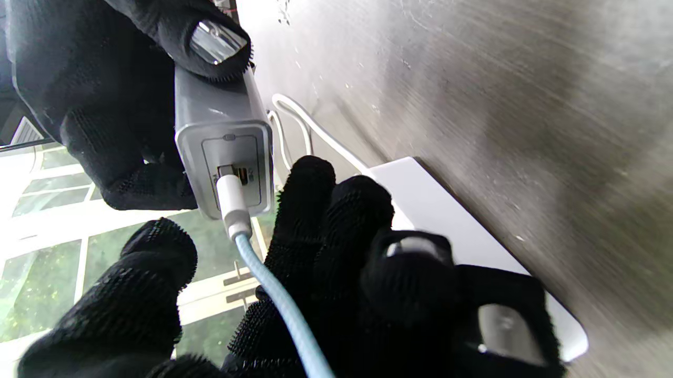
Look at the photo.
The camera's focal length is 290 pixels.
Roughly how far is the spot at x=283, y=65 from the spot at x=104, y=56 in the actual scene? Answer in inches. 12.1 inches
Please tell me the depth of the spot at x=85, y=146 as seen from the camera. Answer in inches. 5.0 inches
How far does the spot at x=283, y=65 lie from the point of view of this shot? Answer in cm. 40.2 centimeters
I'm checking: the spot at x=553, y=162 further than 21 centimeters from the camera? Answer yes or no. no
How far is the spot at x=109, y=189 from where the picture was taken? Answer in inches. 5.4 inches
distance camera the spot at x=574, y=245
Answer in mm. 92 millimeters
